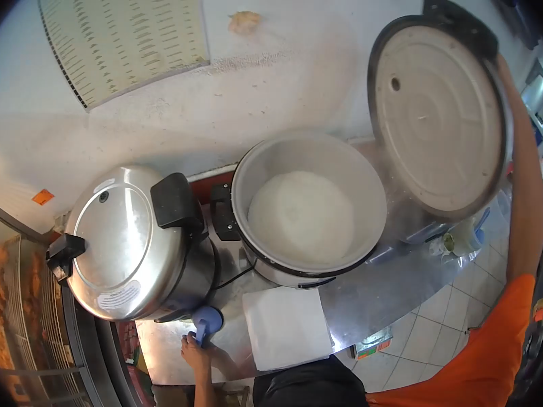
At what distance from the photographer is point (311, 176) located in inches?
25.14

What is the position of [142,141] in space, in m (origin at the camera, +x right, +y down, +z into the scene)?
(-0.320, -0.155, 0.434)

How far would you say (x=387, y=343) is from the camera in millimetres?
1094

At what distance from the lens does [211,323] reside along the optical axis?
54.5 centimetres

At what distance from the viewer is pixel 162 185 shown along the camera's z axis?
1.256ft

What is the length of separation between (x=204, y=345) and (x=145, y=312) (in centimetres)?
29.8

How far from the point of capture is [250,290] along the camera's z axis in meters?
0.64

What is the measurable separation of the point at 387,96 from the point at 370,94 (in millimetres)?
58

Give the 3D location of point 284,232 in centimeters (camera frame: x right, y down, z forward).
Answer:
(3.5, 7.5, 54.3)

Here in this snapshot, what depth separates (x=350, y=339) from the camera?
1.830ft

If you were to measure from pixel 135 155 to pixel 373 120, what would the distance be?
2.050ft

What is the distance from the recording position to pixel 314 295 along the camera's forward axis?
626 millimetres

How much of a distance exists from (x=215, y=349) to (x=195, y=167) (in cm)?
57.8

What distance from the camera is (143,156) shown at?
48.3 cm

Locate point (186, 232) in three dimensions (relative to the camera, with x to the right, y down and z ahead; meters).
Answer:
(-0.168, 0.057, 0.385)

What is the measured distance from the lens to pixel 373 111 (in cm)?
43.8
